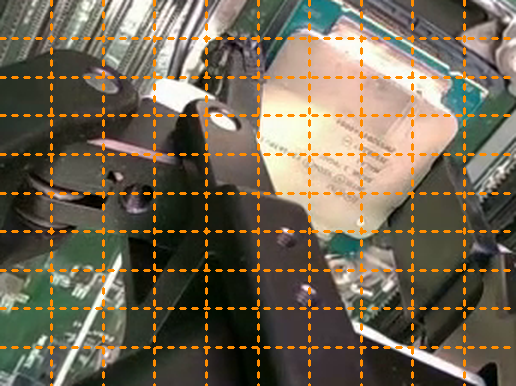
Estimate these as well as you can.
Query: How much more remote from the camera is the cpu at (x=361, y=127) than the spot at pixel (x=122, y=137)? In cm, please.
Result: 4.1 cm
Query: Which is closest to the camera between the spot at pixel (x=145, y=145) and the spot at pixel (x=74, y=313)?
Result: the spot at pixel (x=145, y=145)
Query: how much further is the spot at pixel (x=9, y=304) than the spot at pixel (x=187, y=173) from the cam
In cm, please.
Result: 9.4 cm
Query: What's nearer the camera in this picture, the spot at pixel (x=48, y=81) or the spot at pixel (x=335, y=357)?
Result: the spot at pixel (x=335, y=357)
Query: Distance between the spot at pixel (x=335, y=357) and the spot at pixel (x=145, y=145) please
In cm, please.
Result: 5.1 cm
